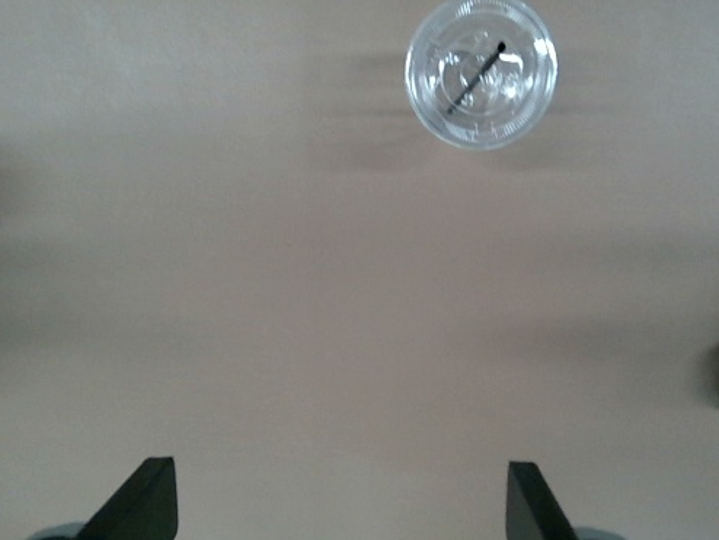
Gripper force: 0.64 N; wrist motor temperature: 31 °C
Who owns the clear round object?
The photo can't show who owns it.

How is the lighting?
Dim and soft, with faint shadows

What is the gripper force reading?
0.64 N

How far off is point [545, 270] from whoever took this picture? Answer in a sentence.
It's roughly 20.9 in from the lens.

Relative to the cup @ [482, 72], how far back does point [86, 169] sit? Tell me briefly.
Around 7.3 in deeper.

Need depth of point [609, 146] from the camera. Tell me briefly.
19.6 in.

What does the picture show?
A clear plastic cup-like container with a thin dark stick-like item in it or seen through it sits on a plain beige surface, with two dark gripper fingers at the bottom edge.

